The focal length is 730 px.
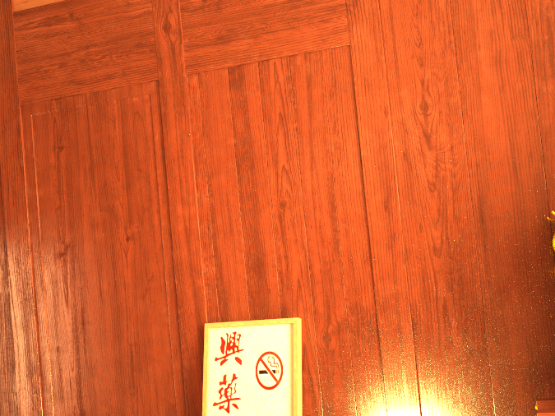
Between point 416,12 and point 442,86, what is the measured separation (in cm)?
30

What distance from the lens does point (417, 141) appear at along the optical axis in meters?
2.65

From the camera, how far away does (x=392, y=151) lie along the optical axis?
8.77ft

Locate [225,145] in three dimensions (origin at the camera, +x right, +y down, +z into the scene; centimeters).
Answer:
(-21, -25, 290)

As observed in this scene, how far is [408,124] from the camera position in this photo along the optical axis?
8.75 feet

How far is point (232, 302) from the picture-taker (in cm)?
287

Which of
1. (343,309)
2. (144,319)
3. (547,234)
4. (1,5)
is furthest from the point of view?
(1,5)

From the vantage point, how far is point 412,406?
2.61 m

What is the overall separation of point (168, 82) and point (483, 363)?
64.8 inches

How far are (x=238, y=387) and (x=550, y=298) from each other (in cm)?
118

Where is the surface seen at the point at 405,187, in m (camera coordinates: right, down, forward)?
(0.47, -0.07, 2.66)

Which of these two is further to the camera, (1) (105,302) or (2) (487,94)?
(1) (105,302)

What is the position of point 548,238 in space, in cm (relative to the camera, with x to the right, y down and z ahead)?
(94, 10, 249)

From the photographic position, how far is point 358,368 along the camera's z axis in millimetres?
2688

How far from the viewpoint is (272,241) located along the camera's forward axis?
282 cm

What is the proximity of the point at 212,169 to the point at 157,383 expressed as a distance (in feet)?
2.95

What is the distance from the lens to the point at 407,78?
2676mm

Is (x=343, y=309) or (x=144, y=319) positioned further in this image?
(x=144, y=319)

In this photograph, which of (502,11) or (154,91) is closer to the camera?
(502,11)

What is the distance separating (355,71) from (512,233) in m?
0.83

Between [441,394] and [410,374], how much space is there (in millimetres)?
126

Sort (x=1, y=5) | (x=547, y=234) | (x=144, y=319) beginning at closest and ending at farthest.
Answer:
(x=547, y=234), (x=144, y=319), (x=1, y=5)

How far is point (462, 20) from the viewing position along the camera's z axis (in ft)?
8.59
